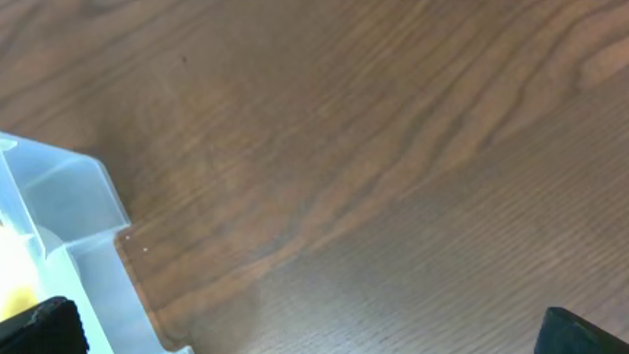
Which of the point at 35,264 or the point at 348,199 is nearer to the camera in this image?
the point at 35,264

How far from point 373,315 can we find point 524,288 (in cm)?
10.5

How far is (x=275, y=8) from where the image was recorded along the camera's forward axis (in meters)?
0.354

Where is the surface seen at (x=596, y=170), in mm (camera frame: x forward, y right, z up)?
(324, 190, 5)

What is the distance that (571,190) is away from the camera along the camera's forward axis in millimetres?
326

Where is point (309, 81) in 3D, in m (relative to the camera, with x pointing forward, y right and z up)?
(0.350, -0.004, 0.071)

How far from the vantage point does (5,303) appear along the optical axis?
313mm

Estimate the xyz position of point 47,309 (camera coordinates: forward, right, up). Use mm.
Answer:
(80, -45, -23)

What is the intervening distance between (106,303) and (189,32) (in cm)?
20.8

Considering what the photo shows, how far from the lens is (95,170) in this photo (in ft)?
1.195

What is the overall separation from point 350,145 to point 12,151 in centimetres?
21.4

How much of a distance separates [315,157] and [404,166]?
0.212 ft

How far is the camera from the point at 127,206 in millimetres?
368

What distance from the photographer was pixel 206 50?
0.361 meters

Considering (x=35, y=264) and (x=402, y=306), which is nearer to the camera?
(x=35, y=264)

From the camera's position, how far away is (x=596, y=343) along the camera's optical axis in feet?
0.282

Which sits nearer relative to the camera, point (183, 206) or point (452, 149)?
point (452, 149)

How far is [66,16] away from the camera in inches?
14.85

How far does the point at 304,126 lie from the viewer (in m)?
0.350

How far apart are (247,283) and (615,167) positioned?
0.268m

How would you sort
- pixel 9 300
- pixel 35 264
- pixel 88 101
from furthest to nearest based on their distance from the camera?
pixel 88 101
pixel 9 300
pixel 35 264

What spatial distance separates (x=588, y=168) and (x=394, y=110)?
5.38 inches

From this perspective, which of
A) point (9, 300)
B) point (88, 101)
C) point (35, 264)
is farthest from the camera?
point (88, 101)
